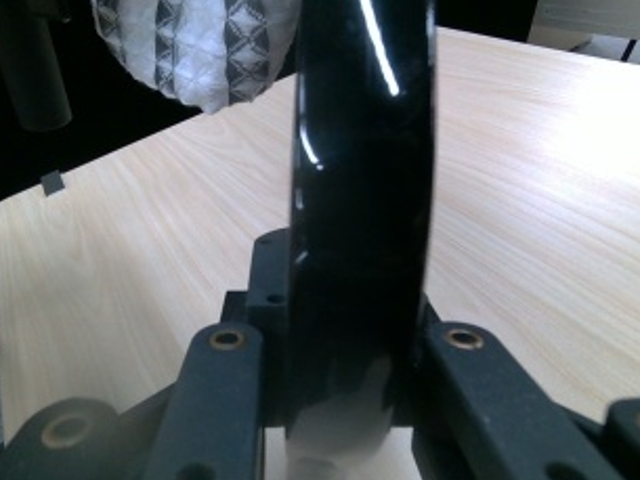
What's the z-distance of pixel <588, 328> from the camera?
Its depth is about 25.3 cm.
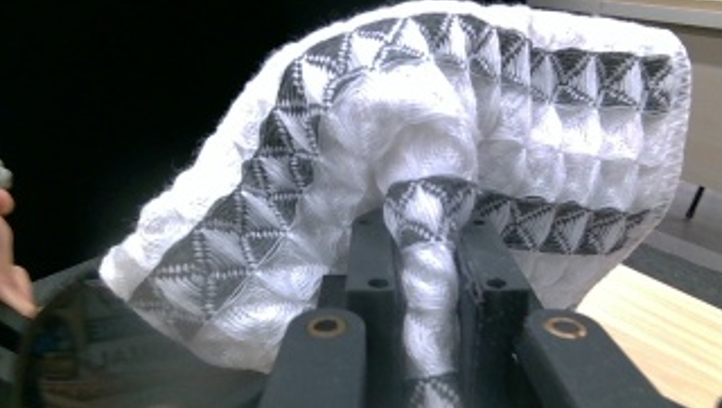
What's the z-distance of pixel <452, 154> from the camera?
Its depth is about 8.5 cm.
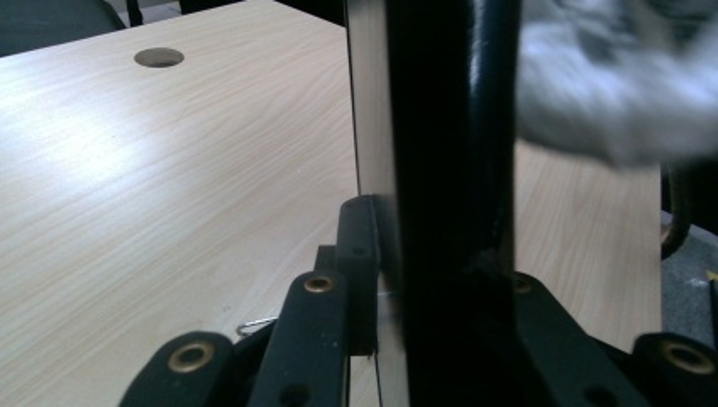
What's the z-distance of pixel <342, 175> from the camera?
Its depth is about 30.9 cm.
